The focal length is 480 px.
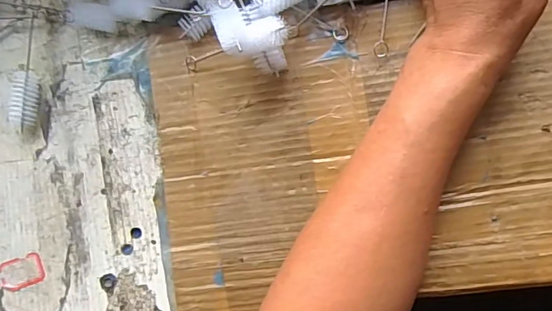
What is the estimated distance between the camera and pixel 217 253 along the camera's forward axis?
0.362m

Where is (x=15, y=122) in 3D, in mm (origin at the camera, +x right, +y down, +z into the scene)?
(-203, -26, 388)

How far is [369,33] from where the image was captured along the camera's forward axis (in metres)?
0.348

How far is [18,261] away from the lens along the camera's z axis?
0.391 meters

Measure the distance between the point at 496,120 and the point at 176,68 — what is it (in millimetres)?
237

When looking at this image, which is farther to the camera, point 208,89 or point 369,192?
point 208,89

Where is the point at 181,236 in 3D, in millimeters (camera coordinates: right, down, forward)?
(-71, 61, 367)

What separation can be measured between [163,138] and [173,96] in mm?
33

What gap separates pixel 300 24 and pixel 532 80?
169mm

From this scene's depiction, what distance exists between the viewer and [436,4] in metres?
0.296

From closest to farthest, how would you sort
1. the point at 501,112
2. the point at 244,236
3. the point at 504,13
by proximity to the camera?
the point at 504,13, the point at 501,112, the point at 244,236

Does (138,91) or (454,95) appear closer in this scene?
(454,95)

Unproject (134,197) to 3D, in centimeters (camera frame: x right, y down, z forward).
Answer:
(-10.9, 3.3, 37.8)

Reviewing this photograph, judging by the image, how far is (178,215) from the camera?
0.369m

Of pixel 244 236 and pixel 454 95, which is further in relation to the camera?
pixel 244 236

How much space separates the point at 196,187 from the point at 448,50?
0.203 m

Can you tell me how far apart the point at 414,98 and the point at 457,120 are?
29 mm

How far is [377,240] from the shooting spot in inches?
11.10

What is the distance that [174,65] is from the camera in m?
0.372

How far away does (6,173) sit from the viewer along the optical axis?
1.301 ft

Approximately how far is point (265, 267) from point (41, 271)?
17.9 centimetres

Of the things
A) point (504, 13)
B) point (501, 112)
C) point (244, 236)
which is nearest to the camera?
point (504, 13)

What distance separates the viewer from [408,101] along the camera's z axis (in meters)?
0.292
